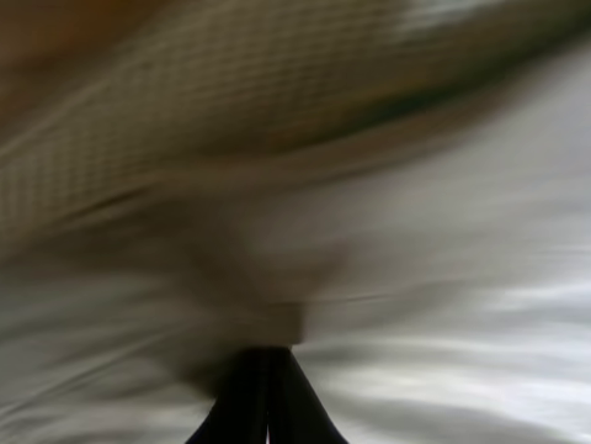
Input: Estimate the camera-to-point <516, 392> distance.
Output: ~11.3 cm.
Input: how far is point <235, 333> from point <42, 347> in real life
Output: ~4.5 cm.
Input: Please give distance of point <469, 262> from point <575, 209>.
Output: ~1.9 cm.
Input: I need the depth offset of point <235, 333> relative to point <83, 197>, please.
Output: ~2.5 cm.
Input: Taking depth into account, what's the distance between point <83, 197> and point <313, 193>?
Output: ~3.7 cm.
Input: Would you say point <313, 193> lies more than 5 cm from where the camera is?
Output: Yes.
